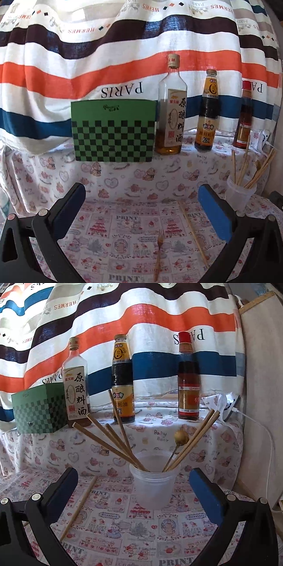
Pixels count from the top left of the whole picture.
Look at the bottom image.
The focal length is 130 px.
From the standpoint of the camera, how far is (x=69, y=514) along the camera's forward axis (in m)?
0.204

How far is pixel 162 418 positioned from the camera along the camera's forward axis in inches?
14.92

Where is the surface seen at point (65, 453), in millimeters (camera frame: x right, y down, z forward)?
(-218, 80, 330)

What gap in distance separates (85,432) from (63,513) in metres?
0.204

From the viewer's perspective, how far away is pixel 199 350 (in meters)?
0.296

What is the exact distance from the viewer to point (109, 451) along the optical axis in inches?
13.13

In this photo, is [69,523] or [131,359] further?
[131,359]

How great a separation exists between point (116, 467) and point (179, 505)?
0.192m

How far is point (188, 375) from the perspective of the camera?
328mm

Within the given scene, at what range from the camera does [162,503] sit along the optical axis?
232mm

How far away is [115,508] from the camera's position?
0.239 metres

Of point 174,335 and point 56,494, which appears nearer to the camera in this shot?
point 56,494

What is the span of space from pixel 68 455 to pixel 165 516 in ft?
0.977

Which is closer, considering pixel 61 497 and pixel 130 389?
pixel 61 497

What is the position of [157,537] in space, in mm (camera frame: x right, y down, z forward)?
(31, 192, 168)

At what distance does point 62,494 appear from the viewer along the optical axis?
0.070 metres

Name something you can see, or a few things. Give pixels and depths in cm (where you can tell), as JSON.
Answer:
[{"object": "clear plastic cup", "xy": [153, 490]}, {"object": "spoon", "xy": [181, 437], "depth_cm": 22.8}]

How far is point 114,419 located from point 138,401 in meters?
0.119
